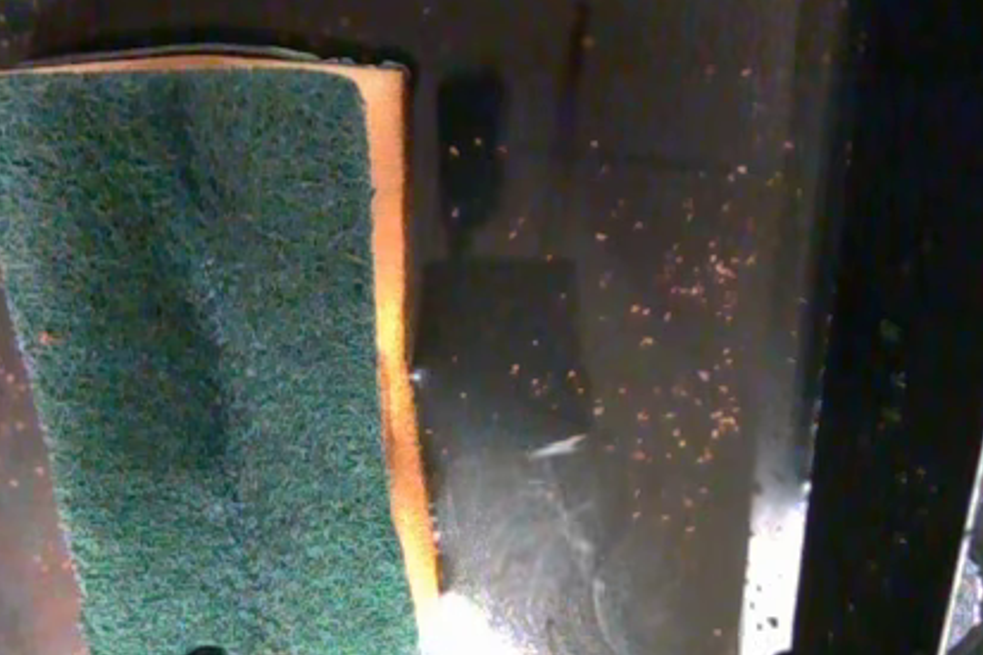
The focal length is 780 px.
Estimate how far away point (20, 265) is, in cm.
9.4
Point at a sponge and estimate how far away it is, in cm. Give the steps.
Pixel: (191, 177)
Opposite edges: (31, 378), (406, 351)
Size in the image = sqrt((406 - 31)^2 + (378 - 351)^2) = 376 px
True size: about 4.8 cm
Distance from the camera = focal length * true size / size in the image = 780 * 4.8 / 376 = 10.0 cm
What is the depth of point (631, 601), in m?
0.159
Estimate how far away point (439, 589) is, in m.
0.152
